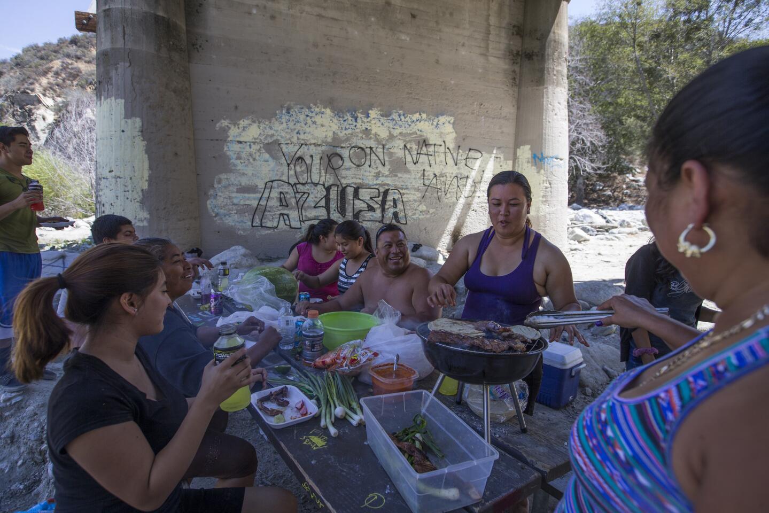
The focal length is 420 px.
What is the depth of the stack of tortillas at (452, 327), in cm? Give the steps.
Opposite edges: (427, 326), (484, 333)
True size ≈ 30.2 cm
Size in pixels = √((484 − 427)² + (333 − 326)²) = 57 px
Depth = focal length × true size / size in pixels = 420 × 30.2 / 57 = 222.5 cm
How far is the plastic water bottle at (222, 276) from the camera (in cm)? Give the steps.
Opposite edges: (223, 261), (223, 292)
True size ≈ 33.3 cm
Size in pixels = 292 − 261 = 31 px
Depth = focal length × true size / size in pixels = 420 × 33.3 / 31 = 451.2 cm
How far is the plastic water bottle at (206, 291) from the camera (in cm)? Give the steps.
Opposite edges: (205, 274), (207, 309)
True size ≈ 34.3 cm
Size in pixels = √((207 − 205)² + (309 − 274)²) = 35 px
Depth = focal length × true size / size in pixels = 420 × 34.3 / 35 = 411.6 cm
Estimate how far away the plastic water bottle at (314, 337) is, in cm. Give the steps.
Opposite edges: (311, 309), (311, 365)
True size ≈ 35.6 cm
Size in pixels = 365 − 309 = 56 px
Depth = focal length × true size / size in pixels = 420 × 35.6 / 56 = 267.0 cm
